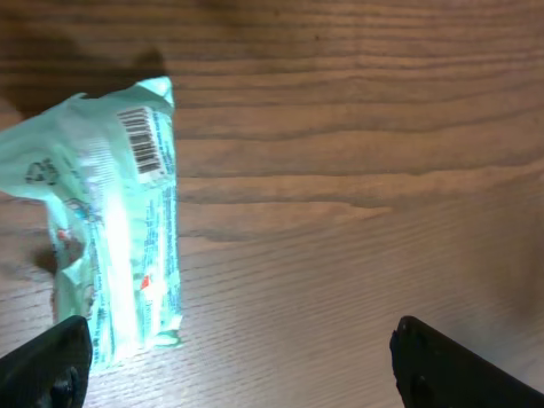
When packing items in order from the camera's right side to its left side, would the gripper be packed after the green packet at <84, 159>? No.
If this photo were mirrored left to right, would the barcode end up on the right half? Yes.
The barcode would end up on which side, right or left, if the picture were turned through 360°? Left.
